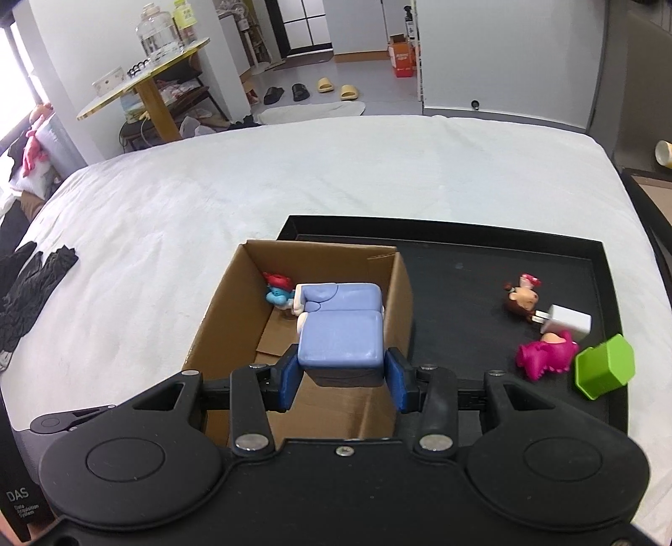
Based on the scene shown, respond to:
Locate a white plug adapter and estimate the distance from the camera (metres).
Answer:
(566, 321), 0.258 metres

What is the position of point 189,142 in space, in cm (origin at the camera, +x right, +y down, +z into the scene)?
(-45.1, -38.8, 76.7)

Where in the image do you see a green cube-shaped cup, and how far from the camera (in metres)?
(605, 371), 0.206 metres

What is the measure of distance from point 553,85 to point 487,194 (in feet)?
4.523

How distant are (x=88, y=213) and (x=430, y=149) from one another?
37.16 inches

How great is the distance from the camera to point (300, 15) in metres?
2.408

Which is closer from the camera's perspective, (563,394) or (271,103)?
(563,394)

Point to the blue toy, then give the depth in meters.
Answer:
(340, 331), 0.126 meters

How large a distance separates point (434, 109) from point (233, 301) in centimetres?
165.8

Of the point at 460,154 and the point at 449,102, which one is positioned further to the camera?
the point at 449,102

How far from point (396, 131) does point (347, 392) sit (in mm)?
511

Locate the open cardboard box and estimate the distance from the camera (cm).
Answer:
(234,318), 29.0 cm

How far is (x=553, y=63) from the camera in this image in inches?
39.85

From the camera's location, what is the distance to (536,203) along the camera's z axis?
1.334ft

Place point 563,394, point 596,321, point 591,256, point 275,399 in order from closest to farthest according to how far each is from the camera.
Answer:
point 275,399 < point 563,394 < point 596,321 < point 591,256

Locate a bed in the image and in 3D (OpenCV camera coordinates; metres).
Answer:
(210, 202), at (-0.258, -0.142, 0.552)

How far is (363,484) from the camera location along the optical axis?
1.81 inches

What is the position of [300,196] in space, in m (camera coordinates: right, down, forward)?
(-0.074, -0.132, 0.503)

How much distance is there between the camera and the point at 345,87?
1.772m

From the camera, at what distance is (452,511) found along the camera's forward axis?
37 mm

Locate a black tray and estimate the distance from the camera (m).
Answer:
(462, 336), 0.311 m

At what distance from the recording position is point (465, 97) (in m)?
1.391

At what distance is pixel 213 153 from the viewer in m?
0.686
